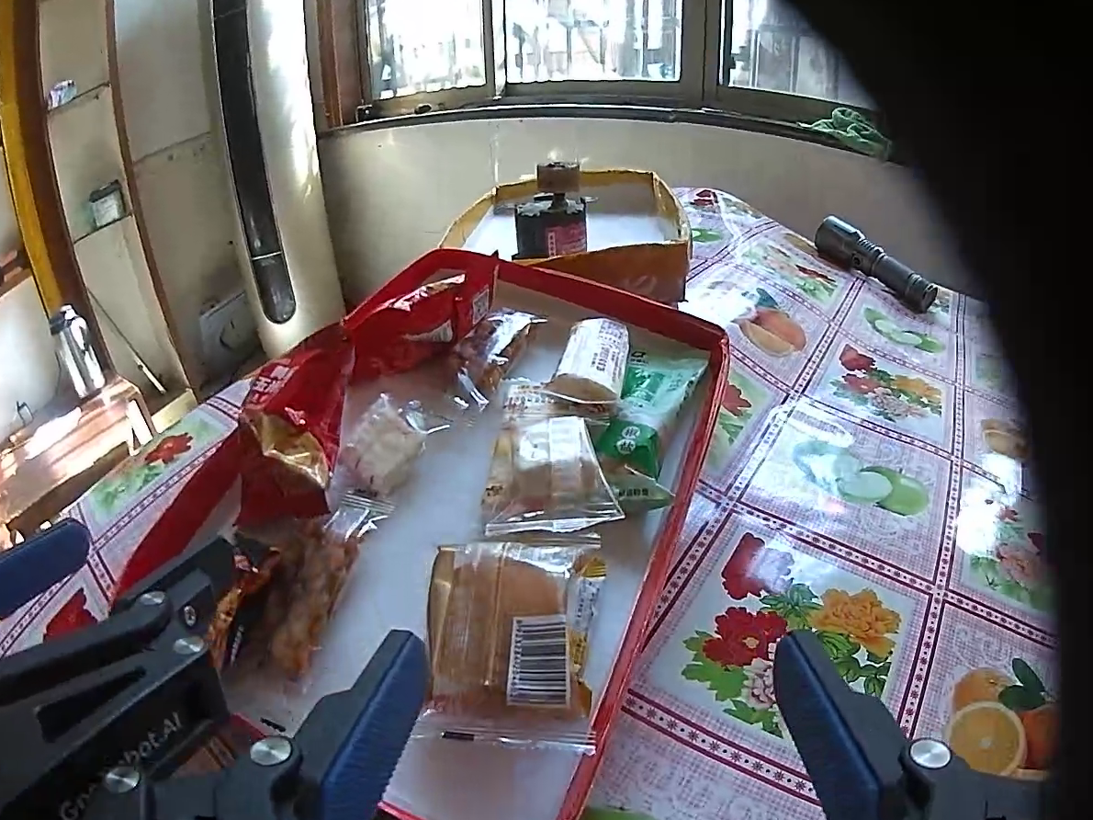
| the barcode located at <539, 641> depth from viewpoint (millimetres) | 171 |
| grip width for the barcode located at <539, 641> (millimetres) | 18 |
